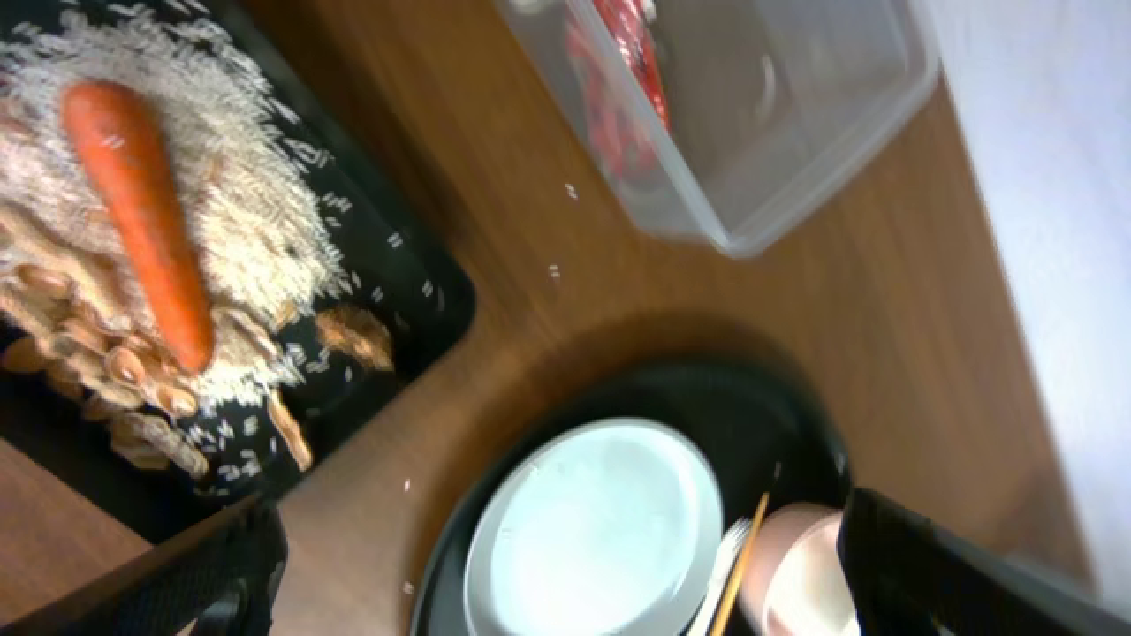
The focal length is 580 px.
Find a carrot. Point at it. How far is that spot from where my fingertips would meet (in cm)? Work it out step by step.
Where the fingertips would meet: at (561, 522), depth ~ 9.5 cm
Carrot: at (112, 126), depth ~ 23.5 cm
Ahead = object depth - fingertip depth = 23.5 - 9.5 = 14.0 cm
Right of the fingertips ~ -18.7 cm
Down from the fingertips ~ -11.4 cm
Straight-line distance = sqrt(ahead**2 + right**2 + down**2) = sqrt(14.0**2 + (-18.7)**2 + (-11.4)**2) = 26.0 cm
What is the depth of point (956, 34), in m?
0.447
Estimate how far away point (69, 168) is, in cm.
24.8
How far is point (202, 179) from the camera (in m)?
0.267
